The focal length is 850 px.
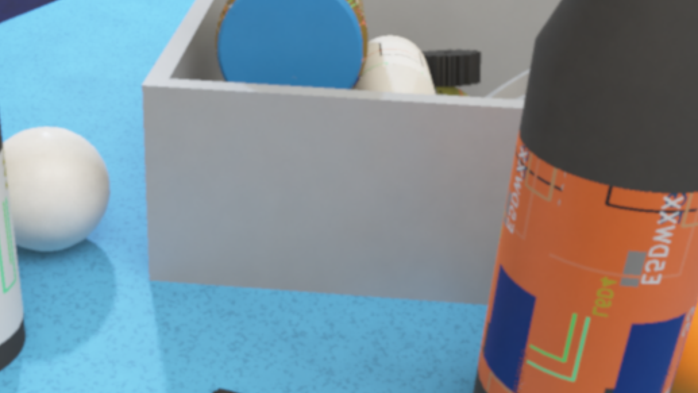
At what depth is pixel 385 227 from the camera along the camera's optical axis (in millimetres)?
468

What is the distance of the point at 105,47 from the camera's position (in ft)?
2.782

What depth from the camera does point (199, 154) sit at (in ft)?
1.469

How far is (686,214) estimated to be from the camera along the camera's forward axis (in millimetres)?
296

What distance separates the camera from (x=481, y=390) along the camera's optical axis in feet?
1.211

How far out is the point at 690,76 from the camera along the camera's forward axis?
0.273m

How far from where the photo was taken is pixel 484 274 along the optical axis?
0.482 metres

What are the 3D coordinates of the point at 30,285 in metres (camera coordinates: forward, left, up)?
(0.470, 0.181, -0.051)

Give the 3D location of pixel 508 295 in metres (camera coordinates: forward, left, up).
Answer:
(0.338, -0.062, -0.038)

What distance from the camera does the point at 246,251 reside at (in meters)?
0.476

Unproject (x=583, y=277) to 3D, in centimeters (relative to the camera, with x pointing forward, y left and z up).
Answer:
(30.9, -8.3, -2.9)

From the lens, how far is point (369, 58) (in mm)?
539
